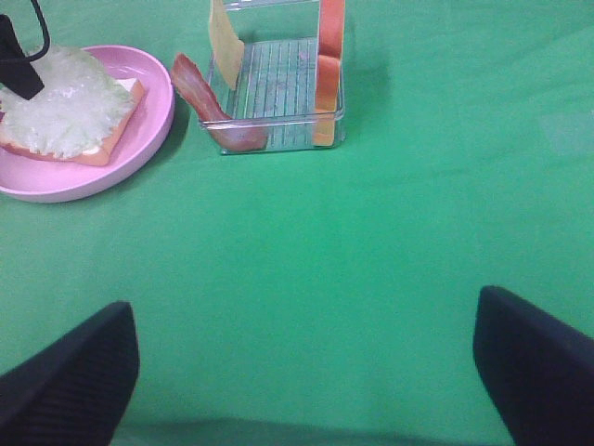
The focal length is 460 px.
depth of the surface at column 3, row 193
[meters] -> 0.450 meters.
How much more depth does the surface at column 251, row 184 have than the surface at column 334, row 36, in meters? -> The surface at column 251, row 184 is 0.070 meters farther back.
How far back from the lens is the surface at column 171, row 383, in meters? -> Depth: 0.327 meters.
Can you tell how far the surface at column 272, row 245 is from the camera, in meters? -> Maybe 0.378 meters.
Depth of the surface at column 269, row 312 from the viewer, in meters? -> 0.346 meters, roughly.
